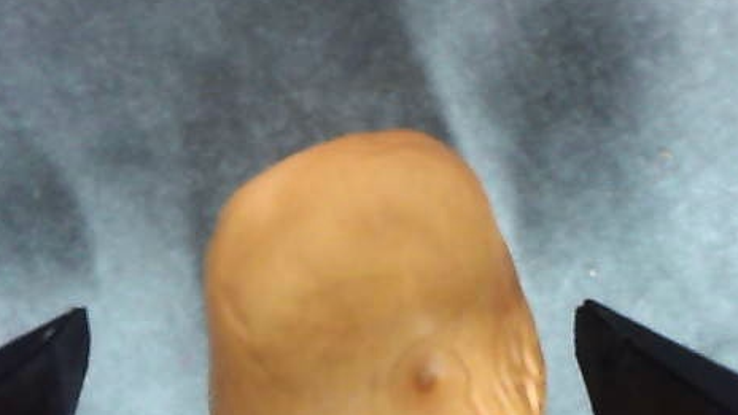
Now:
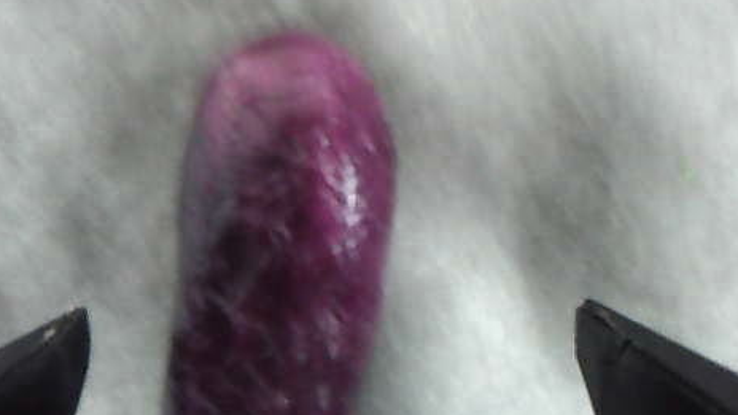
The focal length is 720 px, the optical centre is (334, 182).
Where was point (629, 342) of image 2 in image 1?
on the gripper
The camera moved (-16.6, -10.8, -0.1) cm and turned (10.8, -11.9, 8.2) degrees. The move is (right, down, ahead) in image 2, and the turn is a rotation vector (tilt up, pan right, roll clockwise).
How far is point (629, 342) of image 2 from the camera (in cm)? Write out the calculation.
Same point in image 1: it moves with the camera, so can't triangulate
Depth ~ 11.3 cm
